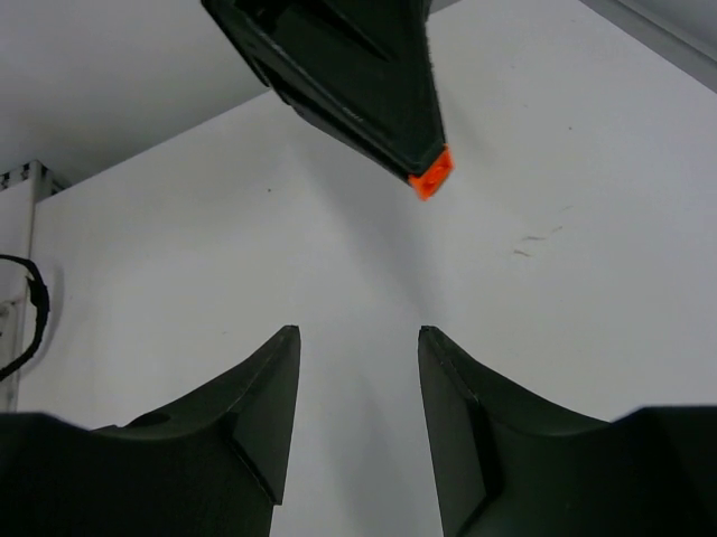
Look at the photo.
Question: Give the depth of the lego at (430, 176) relative to the camera. [mm] No need to be exact. Number only.
Answer: 141

Question: Depth comparison between pixel (454, 519) and pixel (95, 170): which is farther?
Answer: pixel (95, 170)

Question: Where along the depth axis is pixel (687, 236), counting from the camera? [mm] No need to be exact. Number only.
Answer: 330

Question: Given pixel (648, 371) and pixel (212, 374), return the one closer to the camera.
Answer: pixel (648, 371)

Question: What's the z-distance of pixel (642, 67) from the camera? [mm] No need to be exact. Number only.
Answer: 425

Question: From the viewpoint of this shot, is pixel (129, 263) under 800 mm away?
Answer: Yes

